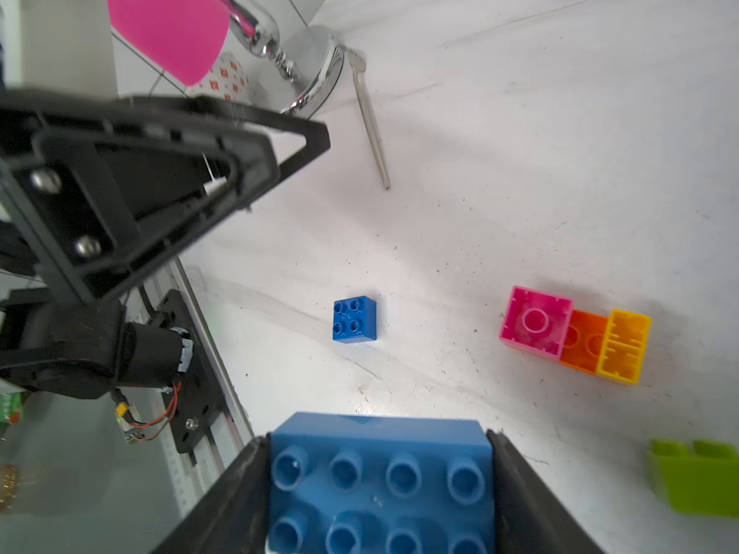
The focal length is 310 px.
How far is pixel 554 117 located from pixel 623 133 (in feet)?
0.160

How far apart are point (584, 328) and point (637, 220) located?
3.01 inches

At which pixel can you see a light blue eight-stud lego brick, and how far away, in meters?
(381, 484), 0.077 meters

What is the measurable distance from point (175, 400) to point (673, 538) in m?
0.395

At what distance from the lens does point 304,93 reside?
38.9cm

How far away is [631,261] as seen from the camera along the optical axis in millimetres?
182

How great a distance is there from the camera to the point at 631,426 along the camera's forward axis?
0.161 meters

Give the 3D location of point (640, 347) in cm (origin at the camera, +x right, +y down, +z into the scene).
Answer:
(13.4, 3.2, 14.9)

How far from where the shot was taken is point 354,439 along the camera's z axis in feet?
0.261

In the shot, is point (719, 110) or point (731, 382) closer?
point (731, 382)

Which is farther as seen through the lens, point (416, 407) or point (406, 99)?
point (406, 99)

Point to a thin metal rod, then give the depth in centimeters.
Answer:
(372, 124), 33.1 centimeters

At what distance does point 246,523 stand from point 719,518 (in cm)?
20.5

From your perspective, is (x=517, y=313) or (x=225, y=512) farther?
(x=517, y=313)

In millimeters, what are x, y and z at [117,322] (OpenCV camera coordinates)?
(-231, 39, 293)

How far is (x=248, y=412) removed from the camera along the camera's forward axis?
0.990 ft

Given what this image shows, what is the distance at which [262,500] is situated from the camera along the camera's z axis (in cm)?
8.4

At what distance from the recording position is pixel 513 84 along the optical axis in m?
0.261

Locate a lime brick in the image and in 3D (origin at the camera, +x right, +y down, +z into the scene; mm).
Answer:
(711,484), at (138, 78, 121)

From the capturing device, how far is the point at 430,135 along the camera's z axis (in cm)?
29.2
